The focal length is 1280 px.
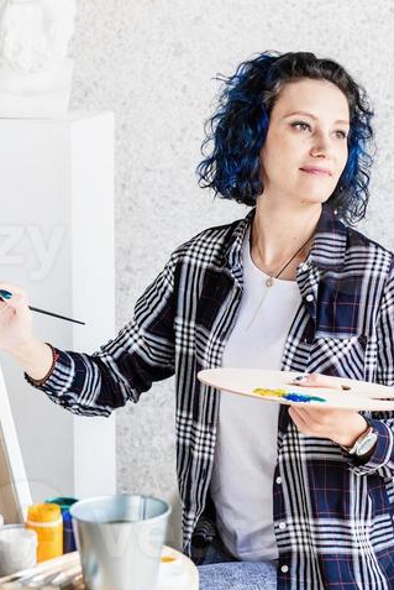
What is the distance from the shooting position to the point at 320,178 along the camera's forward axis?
2063mm

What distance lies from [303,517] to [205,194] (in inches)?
32.8

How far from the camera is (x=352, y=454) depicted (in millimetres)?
1924

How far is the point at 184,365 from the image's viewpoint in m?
2.20

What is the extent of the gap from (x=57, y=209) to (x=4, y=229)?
0.10 metres

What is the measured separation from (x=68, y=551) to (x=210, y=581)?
0.38 metres

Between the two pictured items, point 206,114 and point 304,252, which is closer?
point 304,252

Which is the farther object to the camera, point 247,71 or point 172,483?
point 172,483

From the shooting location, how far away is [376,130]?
2.54 meters

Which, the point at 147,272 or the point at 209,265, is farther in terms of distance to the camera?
the point at 147,272

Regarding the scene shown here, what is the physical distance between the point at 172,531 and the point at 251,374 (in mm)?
561

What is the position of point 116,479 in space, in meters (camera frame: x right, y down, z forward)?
(-0.17, 0.39, 2.76)

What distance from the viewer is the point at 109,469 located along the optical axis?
251 centimetres

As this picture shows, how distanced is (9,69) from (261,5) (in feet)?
1.87

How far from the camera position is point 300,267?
2.08 metres

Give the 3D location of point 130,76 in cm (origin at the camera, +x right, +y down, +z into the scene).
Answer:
(-14, -45, 261)

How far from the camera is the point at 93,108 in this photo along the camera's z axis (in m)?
2.64

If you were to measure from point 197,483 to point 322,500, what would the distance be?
0.24 metres

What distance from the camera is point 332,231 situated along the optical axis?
6.94 feet

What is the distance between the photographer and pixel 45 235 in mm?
2241

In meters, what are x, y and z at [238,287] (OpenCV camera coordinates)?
(0.07, -0.01, 2.14)
